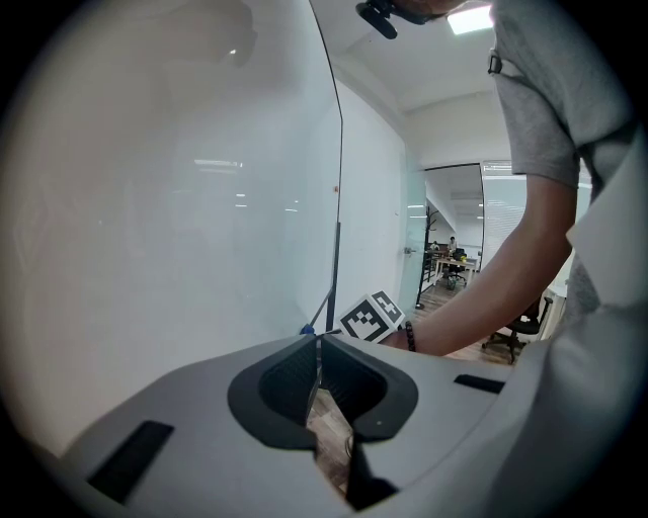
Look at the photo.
depth order the spot at (393, 253) vs the spot at (366, 268) - farther: spot at (393, 253)
depth order the spot at (439, 137) vs the spot at (415, 331) - farther: spot at (439, 137)
depth order the spot at (398, 237) vs the spot at (419, 250) - farther: spot at (419, 250)
the spot at (393, 253) to the spot at (419, 250) dist (meters): 0.8
